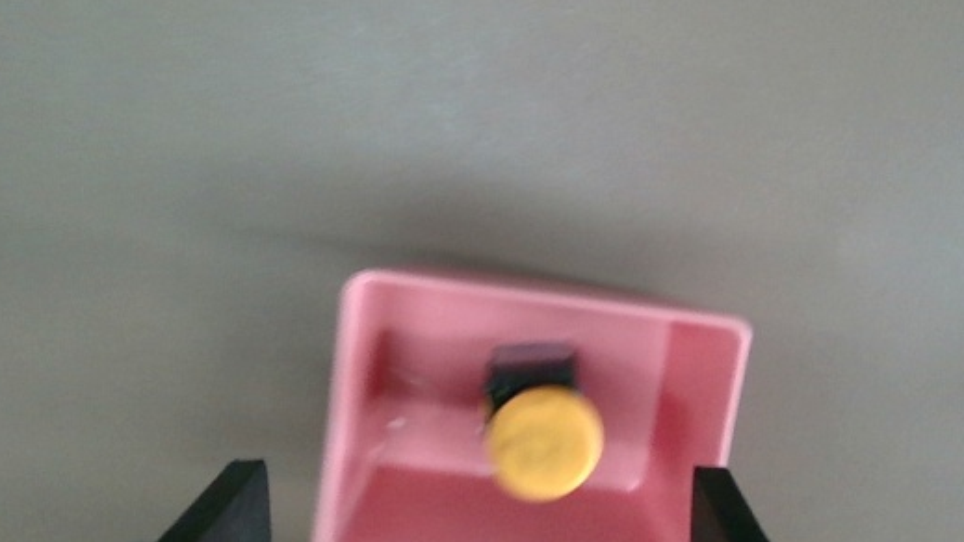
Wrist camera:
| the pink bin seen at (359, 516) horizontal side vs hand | left |
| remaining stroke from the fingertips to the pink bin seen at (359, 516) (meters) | 0.11 |
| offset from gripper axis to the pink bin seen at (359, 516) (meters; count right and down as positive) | [-0.06, 0.07] |
